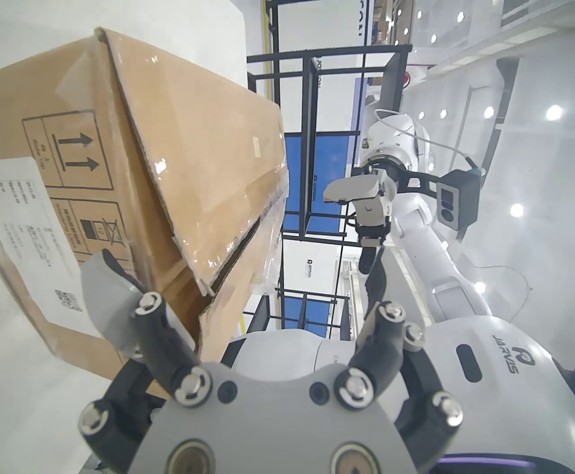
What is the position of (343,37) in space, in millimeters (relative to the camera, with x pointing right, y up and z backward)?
(752, 2223, -2224)

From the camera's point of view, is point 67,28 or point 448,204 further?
point 448,204

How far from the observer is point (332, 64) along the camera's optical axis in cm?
221.2

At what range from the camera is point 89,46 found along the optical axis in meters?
0.07

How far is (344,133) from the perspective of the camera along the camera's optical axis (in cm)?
270.7

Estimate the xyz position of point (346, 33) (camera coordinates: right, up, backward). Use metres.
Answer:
(0.781, 2.252, -2.200)

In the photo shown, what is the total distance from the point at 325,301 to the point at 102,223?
12.372 feet

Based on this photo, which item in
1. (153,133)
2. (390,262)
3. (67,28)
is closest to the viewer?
(153,133)

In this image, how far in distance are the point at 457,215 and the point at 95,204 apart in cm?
33.4

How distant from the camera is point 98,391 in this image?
24.4 cm

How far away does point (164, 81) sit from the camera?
0.311 ft

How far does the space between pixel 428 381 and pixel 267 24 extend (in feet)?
11.05

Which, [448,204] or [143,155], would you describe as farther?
[448,204]

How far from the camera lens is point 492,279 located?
3621 millimetres

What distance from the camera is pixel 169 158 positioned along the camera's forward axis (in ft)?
0.32

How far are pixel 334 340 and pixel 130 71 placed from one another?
1.832ft

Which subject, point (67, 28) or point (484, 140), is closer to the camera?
point (67, 28)

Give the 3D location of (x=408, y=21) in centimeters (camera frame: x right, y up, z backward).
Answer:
(243.2, 399.3, -353.1)

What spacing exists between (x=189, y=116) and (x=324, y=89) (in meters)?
3.06

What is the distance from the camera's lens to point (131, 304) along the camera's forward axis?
74 millimetres

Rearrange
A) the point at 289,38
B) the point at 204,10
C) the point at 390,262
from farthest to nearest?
1. the point at 289,38
2. the point at 204,10
3. the point at 390,262

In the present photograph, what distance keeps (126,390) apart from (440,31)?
6009 mm

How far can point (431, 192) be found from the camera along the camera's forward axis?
0.28 metres
